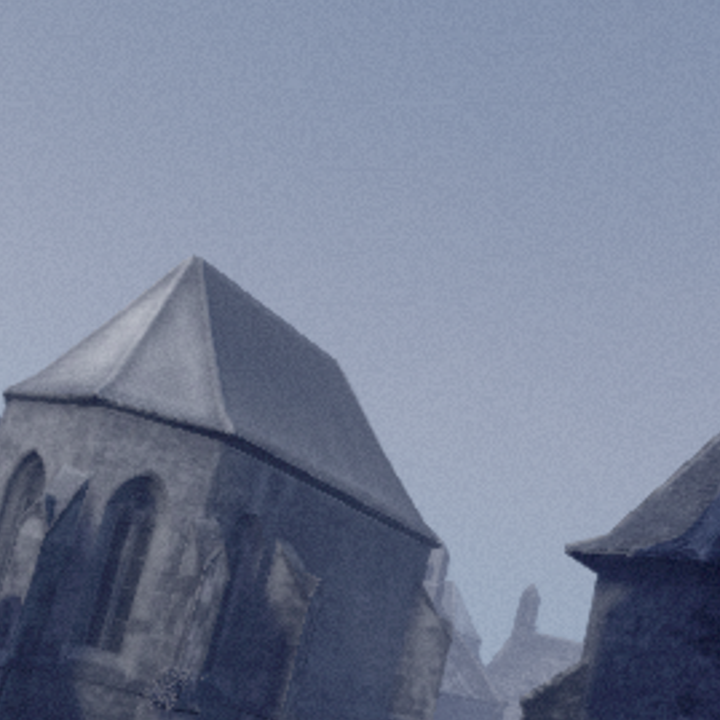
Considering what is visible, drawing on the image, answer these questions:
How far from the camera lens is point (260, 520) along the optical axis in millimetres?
18372

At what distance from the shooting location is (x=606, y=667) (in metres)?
16.4

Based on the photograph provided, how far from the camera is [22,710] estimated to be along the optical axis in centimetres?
1474

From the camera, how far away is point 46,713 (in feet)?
48.7

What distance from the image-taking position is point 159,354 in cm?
1833

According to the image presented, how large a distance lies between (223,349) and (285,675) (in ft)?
24.4

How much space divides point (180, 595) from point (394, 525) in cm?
828

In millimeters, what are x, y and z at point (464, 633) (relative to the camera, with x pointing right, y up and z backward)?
(9358, -25826, -77989)

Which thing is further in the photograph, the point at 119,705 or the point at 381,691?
the point at 381,691

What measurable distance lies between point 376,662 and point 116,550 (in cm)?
928

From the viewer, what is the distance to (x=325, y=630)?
20.5 m

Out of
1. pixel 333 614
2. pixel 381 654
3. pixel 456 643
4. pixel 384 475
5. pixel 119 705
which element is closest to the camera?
pixel 119 705

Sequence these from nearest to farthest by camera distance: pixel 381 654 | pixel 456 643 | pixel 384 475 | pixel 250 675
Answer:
pixel 250 675
pixel 381 654
pixel 384 475
pixel 456 643

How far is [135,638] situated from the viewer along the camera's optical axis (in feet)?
52.1

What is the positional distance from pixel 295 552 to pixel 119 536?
4329 millimetres

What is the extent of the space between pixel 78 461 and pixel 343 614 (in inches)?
330

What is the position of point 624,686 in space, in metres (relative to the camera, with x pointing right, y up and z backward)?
(4.82, -6.14, -15.71)

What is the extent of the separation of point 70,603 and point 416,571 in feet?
37.5

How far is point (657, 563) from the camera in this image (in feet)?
53.2

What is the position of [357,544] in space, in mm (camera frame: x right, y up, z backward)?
(-155, -4906, -21692)

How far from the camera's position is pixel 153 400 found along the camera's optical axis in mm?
17220

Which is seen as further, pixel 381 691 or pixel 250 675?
pixel 381 691
